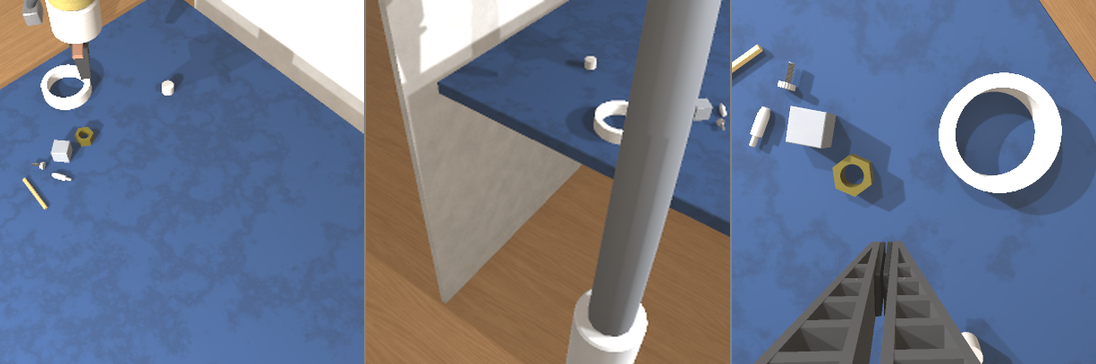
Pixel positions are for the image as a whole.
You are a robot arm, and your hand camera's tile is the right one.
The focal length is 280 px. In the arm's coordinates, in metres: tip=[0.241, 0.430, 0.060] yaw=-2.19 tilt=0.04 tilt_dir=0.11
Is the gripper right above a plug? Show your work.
Plug: at (760, 125)
Where the gripper would land: (899, 196)
Gap right in the image ≈ -0.121 m
Gap up in the image ≈ 0.067 m
Image right, in the arm's axes = (cos(yaw), sin(yaw)) = (cos(-2.19), sin(-2.19)) = (-0.580, -0.814)
Image up, in the arm's axes = (-sin(yaw), cos(yaw)) = (0.814, -0.580)
Move = gap right * image right + gap up * image up = -0.121 * (-0.580, -0.814) + 0.067 * (0.814, -0.580) = (0.125, 0.060) m
Goal = tip + move = (0.241, 0.430) + (0.125, 0.060) = (0.366, 0.490) m
Length of the move = sqrt(0.125^2 + 0.060^2) = 0.139 m
Lined up (within 0.02 m)? 0.139 >= 0.02, so no
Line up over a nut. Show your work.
Nut: at (842, 178)
Where the gripper would land: (899, 196)
Gap right in the image ≈ -0.050 m
Gap up in the image ≈ 0.020 m
Image right, in the arm's axes = (cos(yaw), sin(yaw)) = (cos(-2.19), sin(-2.19)) = (-0.580, -0.814)
Image up, in the arm's axes = (-sin(yaw), cos(yaw)) = (0.814, -0.580)
Move = gap right * image right + gap up * image up = -0.050 * (-0.580, -0.814) + 0.020 * (0.814, -0.580) = (0.045, 0.029) m
Goal = tip + move = (0.241, 0.430) + (0.045, 0.029) = (0.286, 0.459) m
Length of the move = sqrt(0.045^2 + 0.029^2) = 0.054 m
Lined up before the move (within 0.02 m)? 0.054 >= 0.02, so no
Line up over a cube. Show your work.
Cube: at (810, 128)
Where the gripper would land: (899, 196)
Gap right in the image ≈ -0.070 m
Gap up in the image ≈ 0.063 m
Image right, in the arm's axes = (cos(yaw), sin(yaw)) = (cos(-2.19), sin(-2.19)) = (-0.580, -0.814)
Image up, in the arm's axes = (-sin(yaw), cos(yaw)) = (0.814, -0.580)
Move = gap right * image right + gap up * image up = -0.070 * (-0.580, -0.814) + 0.063 * (0.814, -0.580) = (0.092, 0.020) m
Goal = tip + move = (0.241, 0.430) + (0.092, 0.020) = (0.333, 0.450) m
Length of the move = sqrt(0.092^2 + 0.020^2) = 0.094 m
Lined up before the move (within 0.02 m)? 0.094 >= 0.02, so no
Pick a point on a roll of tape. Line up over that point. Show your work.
Roll of tape: at (1042, 127)
Where the gripper would land: (899, 196)
Gap right in the image ≈ 0.124 m
Gap up in the image ≈ 0.062 m
Image right, in the arm's axes = (cos(yaw), sin(yaw)) = (cos(-2.19), sin(-2.19)) = (-0.580, -0.814)
Image up, in the arm's axes = (-sin(yaw), cos(yaw)) = (0.814, -0.580)
Move = gap right * image right + gap up * image up = 0.124 * (-0.580, -0.814) + 0.062 * (0.814, -0.580) = (-0.021, -0.137) m
Goal = tip + move = (0.241, 0.430) + (-0.021, -0.137) = (0.220, 0.293) m
Length of the move = sqrt((-0.021)^2 + (-0.137)^2) = 0.139 m
Lined up before the move (within 0.02 m)? 0.139 >= 0.02, so no
